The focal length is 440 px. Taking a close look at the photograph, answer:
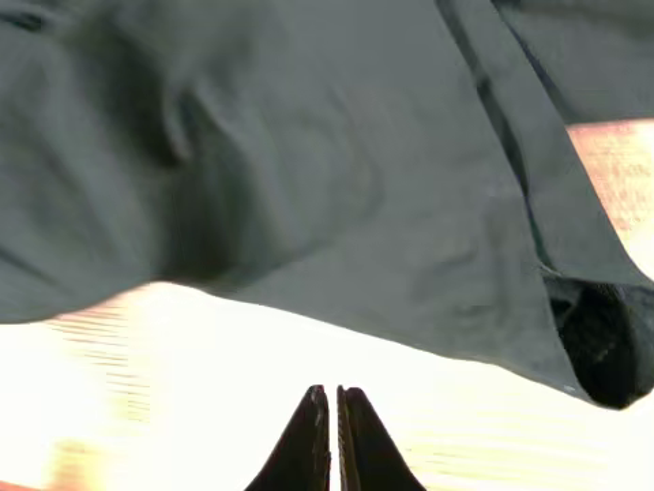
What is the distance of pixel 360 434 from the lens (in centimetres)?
6.9

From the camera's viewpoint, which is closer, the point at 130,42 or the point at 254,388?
the point at 130,42

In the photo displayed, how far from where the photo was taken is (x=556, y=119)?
0.603 feet

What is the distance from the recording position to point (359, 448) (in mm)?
65

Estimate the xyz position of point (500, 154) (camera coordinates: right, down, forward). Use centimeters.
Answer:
(7.9, -4.1, 19.7)

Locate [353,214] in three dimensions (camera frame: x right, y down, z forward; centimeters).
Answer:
(1.4, -1.6, 22.3)

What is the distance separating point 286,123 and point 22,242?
0.180m

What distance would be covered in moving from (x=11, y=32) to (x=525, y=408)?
364 millimetres

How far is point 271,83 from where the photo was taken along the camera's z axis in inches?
8.61

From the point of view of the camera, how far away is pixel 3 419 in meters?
0.420

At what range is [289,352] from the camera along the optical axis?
27.7 cm

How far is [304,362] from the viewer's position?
0.276 m

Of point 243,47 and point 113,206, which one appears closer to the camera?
point 243,47

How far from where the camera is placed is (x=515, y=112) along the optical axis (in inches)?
7.39

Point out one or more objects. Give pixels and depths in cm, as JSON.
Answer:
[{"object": "shorts", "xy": [318, 177], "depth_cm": 22.5}]

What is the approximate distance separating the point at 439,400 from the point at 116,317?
8.97 inches

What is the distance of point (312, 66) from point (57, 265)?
0.622ft

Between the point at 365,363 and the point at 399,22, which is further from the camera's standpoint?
the point at 365,363
